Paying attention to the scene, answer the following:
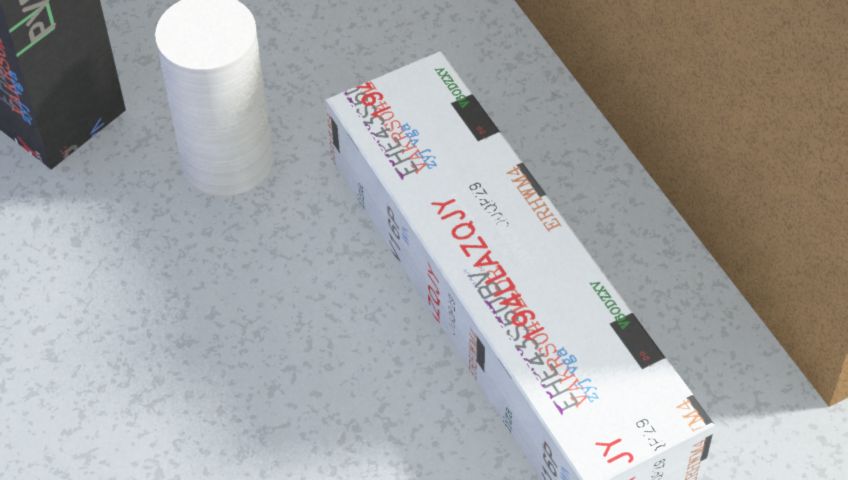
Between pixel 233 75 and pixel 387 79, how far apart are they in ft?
0.20

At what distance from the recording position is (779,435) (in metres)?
0.60

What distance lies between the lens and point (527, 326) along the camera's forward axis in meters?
0.58

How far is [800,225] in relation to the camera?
57.3cm

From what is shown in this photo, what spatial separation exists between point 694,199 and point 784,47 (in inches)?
4.39

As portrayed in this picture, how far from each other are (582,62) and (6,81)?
212 mm

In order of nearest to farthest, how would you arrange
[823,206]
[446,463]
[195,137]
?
[823,206] → [446,463] → [195,137]

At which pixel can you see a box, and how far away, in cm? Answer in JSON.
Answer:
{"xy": [513, 283], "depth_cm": 59.5}

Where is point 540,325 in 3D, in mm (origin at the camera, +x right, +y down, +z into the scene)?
(38, 28, 585)

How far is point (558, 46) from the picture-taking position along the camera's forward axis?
69.5cm

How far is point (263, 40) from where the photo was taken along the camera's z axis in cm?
70.7

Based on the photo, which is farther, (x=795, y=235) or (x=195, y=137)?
(x=195, y=137)

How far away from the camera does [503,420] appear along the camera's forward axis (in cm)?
60.4

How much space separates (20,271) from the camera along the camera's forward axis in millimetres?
645

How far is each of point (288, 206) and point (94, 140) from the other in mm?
81

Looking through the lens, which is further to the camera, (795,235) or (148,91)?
(148,91)

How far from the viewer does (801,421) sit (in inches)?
23.80

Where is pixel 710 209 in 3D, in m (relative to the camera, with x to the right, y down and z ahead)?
(0.100, -0.011, 0.629)
